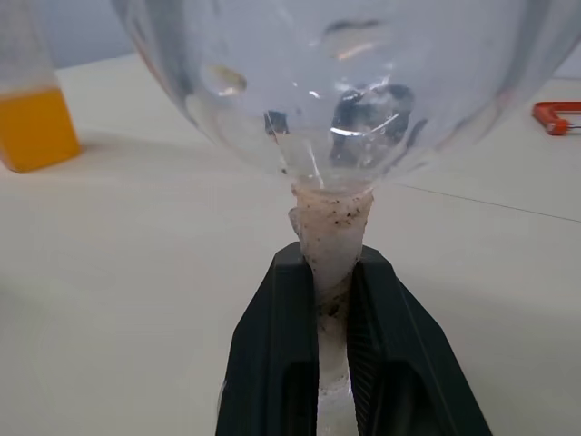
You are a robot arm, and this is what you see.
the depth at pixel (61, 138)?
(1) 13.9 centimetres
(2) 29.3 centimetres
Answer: (2) 29.3 centimetres
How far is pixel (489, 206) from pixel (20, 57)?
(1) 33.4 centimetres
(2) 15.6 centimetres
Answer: (1) 33.4 centimetres
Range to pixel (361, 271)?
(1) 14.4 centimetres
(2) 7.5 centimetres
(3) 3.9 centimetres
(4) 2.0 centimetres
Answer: (2) 7.5 centimetres
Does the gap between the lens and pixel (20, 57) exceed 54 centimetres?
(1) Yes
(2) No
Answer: (2) No
